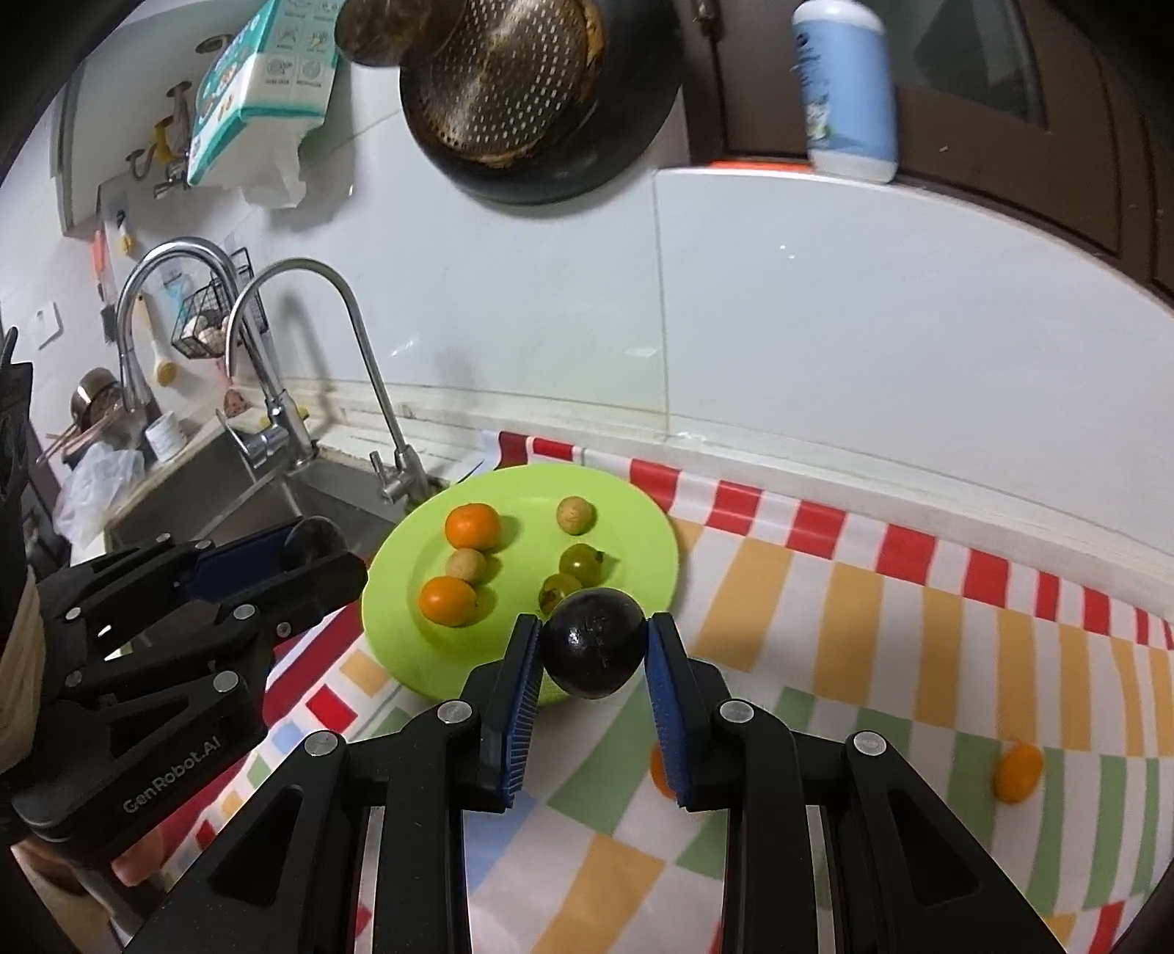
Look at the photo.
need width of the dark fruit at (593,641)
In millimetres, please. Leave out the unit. 26
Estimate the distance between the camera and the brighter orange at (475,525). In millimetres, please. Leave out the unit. 305
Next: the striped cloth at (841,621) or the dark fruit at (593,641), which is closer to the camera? dark fruit
